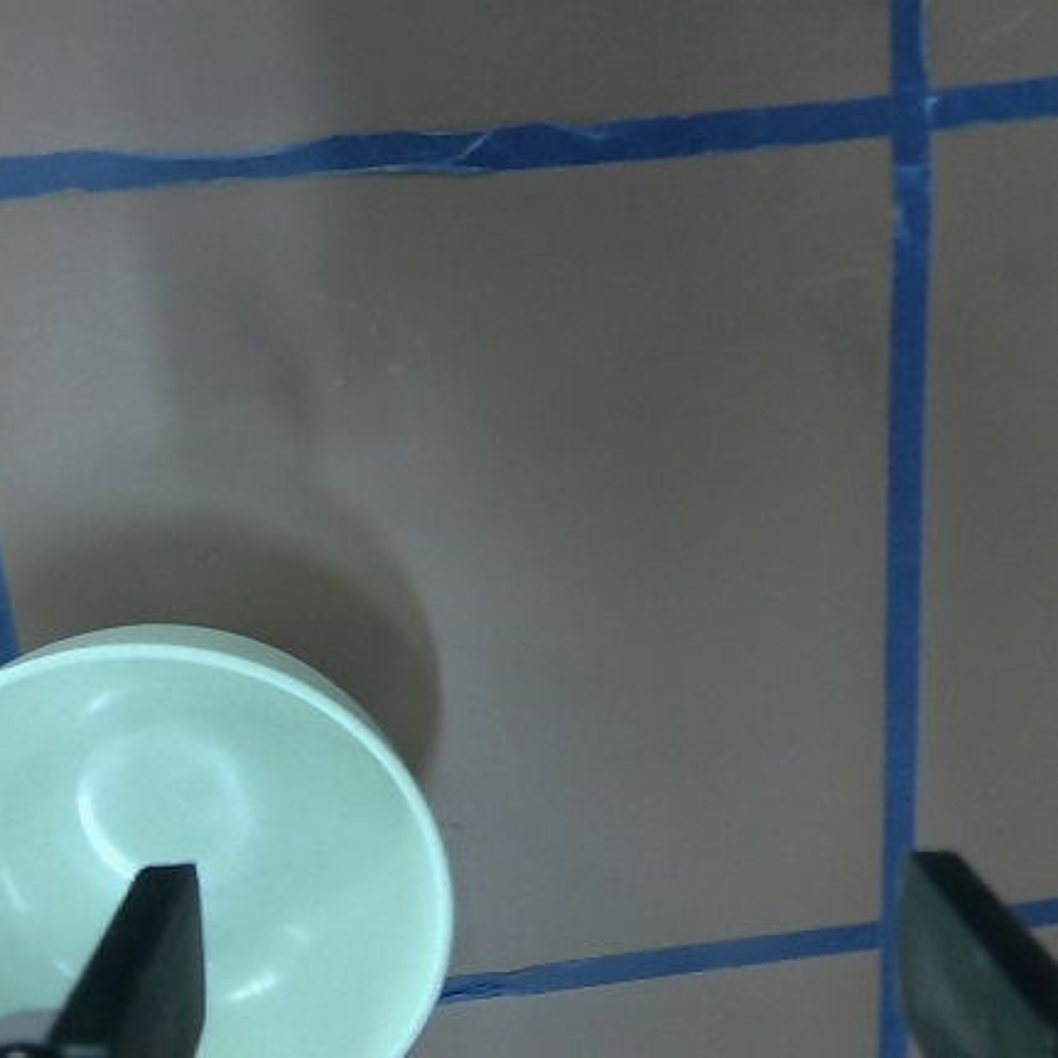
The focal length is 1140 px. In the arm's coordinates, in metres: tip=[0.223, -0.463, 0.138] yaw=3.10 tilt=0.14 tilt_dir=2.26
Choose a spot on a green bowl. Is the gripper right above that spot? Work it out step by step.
Green bowl: at (249, 840)
Spot straight below the gripper: (451, 574)
Gap right in the picture ~ -0.056 m
Gap up in the picture ~ -0.069 m
Picture right, in the arm's axes = (cos(yaw), sin(yaw)) = (cos(3.10), sin(3.10)) = (-0.999, 0.042)
Picture up, in the arm's axes = (-sin(yaw), cos(yaw)) = (-0.042, -0.999)
Move = gap right * picture right + gap up * picture up = -0.056 * (-0.999, 0.042) + (-0.069) * (-0.042, -0.999) = (0.059, 0.067) m
Target = tip + move = (0.223, -0.463) + (0.059, 0.067) = (0.282, -0.396) m
Distance to move = sqrt(0.059**2 + 0.067**2) = 0.089 m
Lined up (within 0.02 m)? 0.089 >= 0.02, so no
